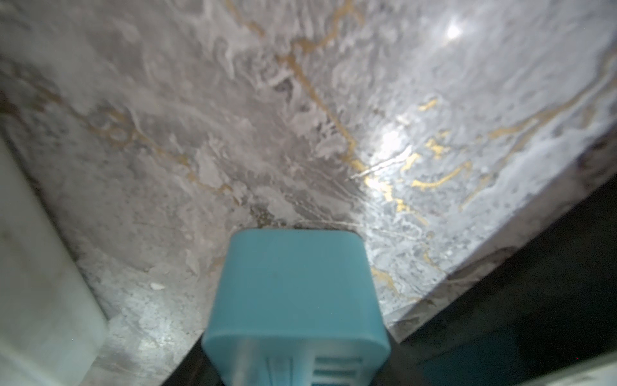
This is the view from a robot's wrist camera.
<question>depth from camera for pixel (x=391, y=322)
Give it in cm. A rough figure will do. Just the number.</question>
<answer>11</answer>
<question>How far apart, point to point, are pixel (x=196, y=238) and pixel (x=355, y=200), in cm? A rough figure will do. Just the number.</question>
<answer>6</answer>
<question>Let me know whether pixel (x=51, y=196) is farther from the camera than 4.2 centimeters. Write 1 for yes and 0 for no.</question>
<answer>1</answer>
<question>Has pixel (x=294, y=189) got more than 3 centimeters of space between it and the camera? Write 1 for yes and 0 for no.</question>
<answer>1</answer>
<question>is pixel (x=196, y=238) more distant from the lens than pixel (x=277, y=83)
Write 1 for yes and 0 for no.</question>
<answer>1</answer>
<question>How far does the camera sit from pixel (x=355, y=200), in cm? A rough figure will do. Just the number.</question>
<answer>7</answer>
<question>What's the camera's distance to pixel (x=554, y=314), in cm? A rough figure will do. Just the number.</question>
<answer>7</answer>
